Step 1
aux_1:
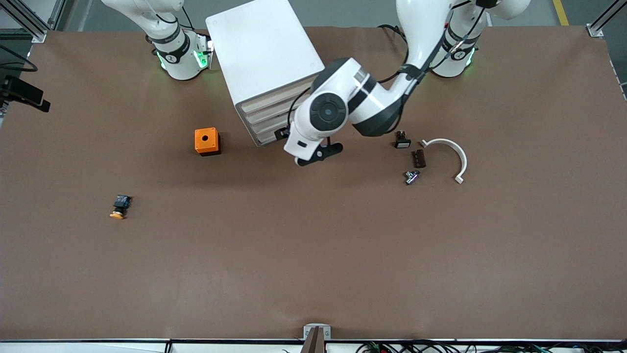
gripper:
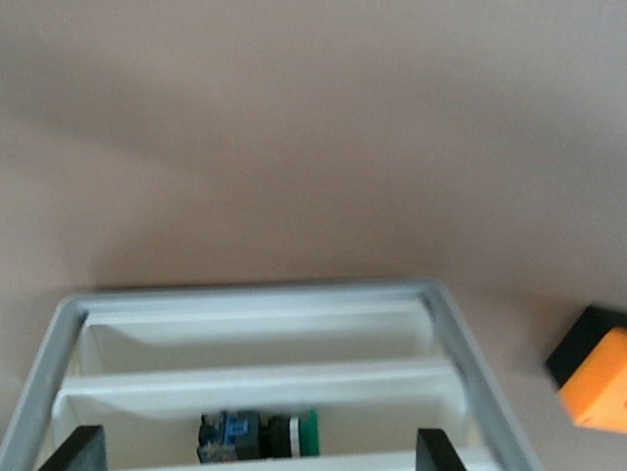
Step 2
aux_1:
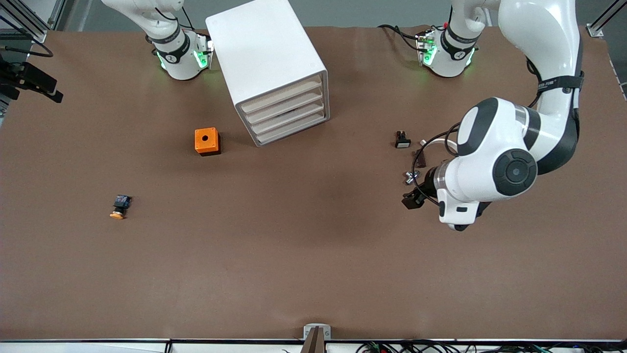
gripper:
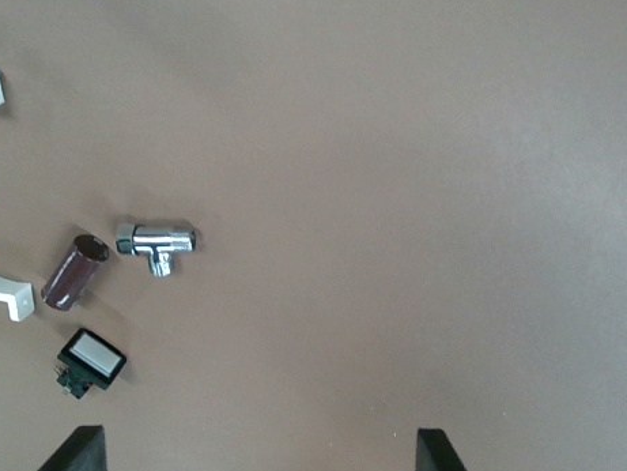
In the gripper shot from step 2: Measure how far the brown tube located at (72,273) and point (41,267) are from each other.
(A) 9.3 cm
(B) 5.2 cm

B

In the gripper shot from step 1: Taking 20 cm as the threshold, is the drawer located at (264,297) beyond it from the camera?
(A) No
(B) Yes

B

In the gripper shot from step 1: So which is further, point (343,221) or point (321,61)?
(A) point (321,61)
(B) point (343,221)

B

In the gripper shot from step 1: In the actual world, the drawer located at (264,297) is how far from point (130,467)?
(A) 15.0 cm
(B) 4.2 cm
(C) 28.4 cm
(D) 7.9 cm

A

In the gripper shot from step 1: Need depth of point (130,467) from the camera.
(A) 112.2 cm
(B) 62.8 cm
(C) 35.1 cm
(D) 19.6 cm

C

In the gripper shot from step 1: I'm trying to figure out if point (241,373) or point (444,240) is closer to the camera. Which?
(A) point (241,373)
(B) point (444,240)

A

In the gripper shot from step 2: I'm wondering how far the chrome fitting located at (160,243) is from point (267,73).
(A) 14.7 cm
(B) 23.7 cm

A

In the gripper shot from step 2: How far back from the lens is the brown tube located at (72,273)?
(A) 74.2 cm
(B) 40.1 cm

B

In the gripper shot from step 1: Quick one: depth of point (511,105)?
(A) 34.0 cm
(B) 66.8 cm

A

